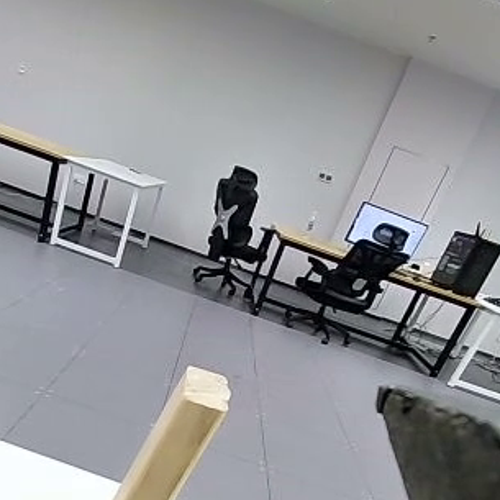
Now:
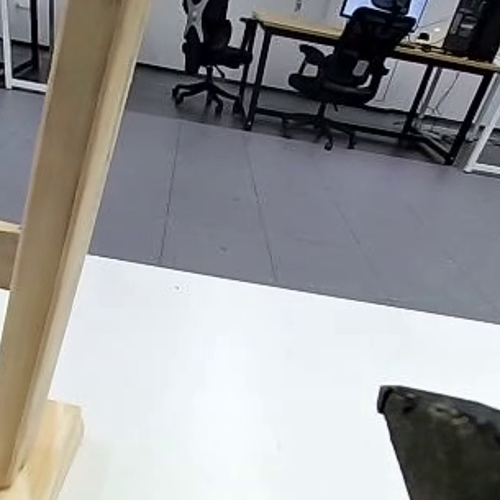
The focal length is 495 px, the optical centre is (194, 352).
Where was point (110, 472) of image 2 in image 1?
out of view
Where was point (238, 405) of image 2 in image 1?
out of view
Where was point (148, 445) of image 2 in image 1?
out of view
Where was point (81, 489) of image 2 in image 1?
out of view
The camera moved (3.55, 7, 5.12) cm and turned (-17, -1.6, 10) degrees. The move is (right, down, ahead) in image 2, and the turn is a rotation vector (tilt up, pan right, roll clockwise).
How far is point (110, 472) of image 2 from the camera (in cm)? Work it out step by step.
In image 1: out of view, so can't triangulate
Depth by eye: about 25.0 cm
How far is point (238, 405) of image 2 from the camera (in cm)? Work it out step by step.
In image 1: out of view, so can't triangulate
Depth by eye: about 30.4 cm
